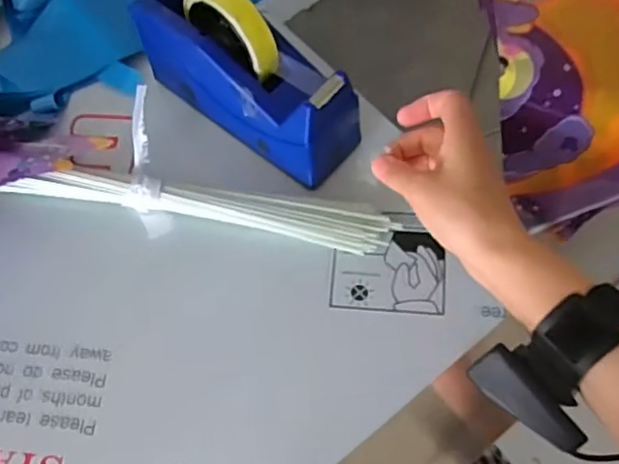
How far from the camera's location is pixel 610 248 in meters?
0.908

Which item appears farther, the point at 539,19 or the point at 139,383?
the point at 539,19

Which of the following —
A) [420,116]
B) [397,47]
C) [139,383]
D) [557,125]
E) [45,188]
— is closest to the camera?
[420,116]

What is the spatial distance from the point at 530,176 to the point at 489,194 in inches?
11.89

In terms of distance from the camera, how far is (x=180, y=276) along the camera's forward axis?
0.509m

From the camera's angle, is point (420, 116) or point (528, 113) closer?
point (420, 116)

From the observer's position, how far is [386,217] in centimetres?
51.8

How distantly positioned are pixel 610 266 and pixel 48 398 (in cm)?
78.0

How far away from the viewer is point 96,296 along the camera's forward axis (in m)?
0.507

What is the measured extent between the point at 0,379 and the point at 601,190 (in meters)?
0.589

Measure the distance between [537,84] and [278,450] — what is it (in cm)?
43.2

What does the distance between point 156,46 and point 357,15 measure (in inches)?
30.46

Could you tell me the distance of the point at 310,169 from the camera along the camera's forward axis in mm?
522

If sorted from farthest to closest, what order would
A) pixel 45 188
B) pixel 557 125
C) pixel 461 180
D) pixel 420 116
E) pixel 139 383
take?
1. pixel 557 125
2. pixel 45 188
3. pixel 139 383
4. pixel 420 116
5. pixel 461 180

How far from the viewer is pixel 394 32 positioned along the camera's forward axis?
4.038 feet

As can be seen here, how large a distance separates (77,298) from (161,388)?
10.6 cm

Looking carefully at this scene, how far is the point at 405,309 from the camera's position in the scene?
495 millimetres

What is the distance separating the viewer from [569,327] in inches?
12.82

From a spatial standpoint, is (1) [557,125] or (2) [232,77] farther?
(1) [557,125]

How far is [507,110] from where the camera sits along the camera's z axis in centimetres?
64.3

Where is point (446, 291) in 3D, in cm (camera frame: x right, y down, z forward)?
(11.0, 4.8, 50.0)

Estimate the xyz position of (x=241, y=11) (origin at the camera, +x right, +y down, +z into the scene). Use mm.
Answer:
(-52, -167, 486)

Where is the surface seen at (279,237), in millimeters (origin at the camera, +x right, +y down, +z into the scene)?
(-25, 6, 518)
